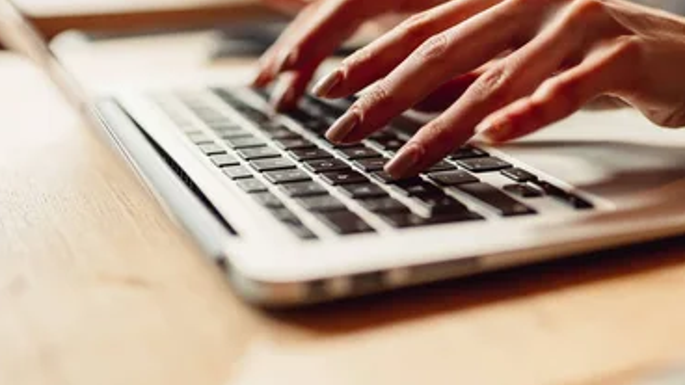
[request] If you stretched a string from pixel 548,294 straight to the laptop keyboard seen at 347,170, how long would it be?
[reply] 4.9 inches
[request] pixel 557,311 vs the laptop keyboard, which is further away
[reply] the laptop keyboard
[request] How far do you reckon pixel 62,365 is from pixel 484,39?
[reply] 9.6 inches
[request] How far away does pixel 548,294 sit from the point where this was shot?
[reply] 21.7 inches
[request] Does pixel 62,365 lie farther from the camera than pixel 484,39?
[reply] nope
